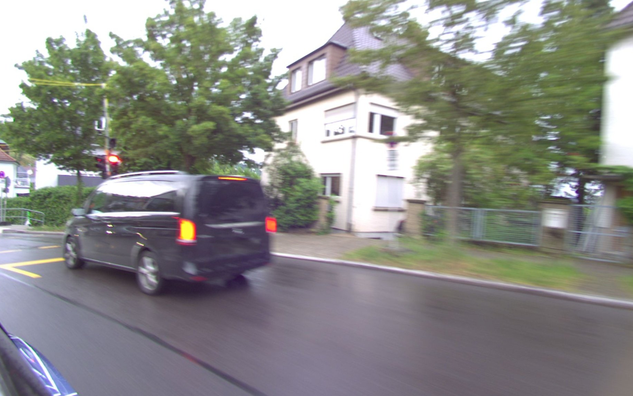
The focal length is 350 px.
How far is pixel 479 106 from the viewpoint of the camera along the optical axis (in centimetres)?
694

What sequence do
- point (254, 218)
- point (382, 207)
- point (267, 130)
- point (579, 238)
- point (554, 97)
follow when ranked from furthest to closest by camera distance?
1. point (382, 207)
2. point (267, 130)
3. point (579, 238)
4. point (554, 97)
5. point (254, 218)

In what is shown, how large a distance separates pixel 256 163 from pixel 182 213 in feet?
29.9

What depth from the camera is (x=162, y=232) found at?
4.98m

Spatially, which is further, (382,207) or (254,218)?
(382,207)

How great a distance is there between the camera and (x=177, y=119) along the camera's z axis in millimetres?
11943

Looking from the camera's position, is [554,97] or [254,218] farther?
[554,97]

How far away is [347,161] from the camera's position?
15174mm

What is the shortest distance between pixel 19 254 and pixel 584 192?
22252 mm

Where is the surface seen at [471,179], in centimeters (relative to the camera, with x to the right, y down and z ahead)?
(551, -64, 1230)

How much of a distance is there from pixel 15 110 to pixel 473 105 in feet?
57.3

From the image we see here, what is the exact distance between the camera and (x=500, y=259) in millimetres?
7707

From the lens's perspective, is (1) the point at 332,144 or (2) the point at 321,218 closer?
(2) the point at 321,218

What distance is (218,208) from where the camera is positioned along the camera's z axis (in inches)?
198

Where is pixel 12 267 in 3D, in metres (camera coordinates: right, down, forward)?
(-6.38, 1.41, 7.25)

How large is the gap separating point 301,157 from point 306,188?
7.25ft

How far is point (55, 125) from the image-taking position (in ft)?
46.5

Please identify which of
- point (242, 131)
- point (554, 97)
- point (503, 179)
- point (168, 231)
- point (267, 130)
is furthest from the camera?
point (503, 179)

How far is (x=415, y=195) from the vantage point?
16.5m

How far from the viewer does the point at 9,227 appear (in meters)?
18.5

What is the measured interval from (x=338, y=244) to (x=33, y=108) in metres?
13.3

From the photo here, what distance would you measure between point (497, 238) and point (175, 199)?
376 inches

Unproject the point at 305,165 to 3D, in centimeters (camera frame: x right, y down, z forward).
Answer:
(-48, -138, 1504)
